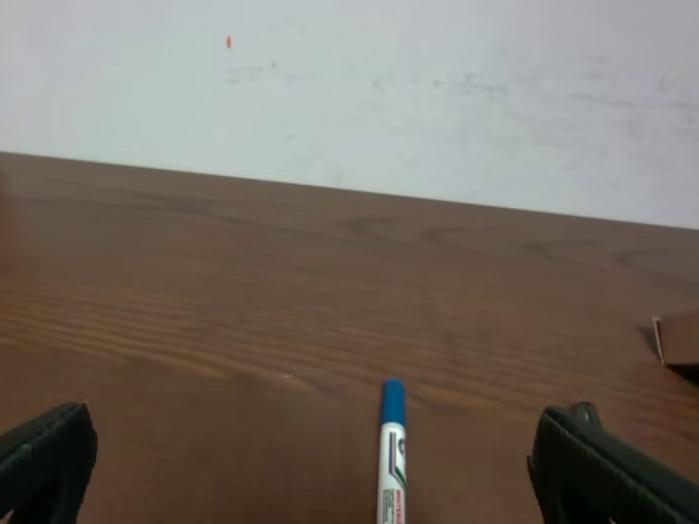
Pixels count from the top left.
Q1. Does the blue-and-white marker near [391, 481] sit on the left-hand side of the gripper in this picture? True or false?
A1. False

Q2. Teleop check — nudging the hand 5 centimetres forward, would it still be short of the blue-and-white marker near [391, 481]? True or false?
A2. True

